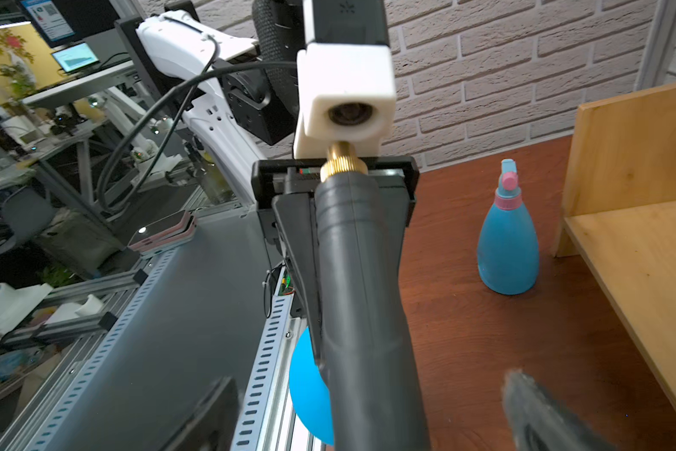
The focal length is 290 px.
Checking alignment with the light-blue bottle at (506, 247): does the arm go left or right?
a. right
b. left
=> a.
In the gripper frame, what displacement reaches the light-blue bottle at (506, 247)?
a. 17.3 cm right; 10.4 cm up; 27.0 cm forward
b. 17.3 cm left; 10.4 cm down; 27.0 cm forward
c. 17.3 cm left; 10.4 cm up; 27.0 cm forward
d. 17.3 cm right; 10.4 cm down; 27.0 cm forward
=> d.
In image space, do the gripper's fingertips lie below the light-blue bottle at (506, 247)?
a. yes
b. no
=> a.
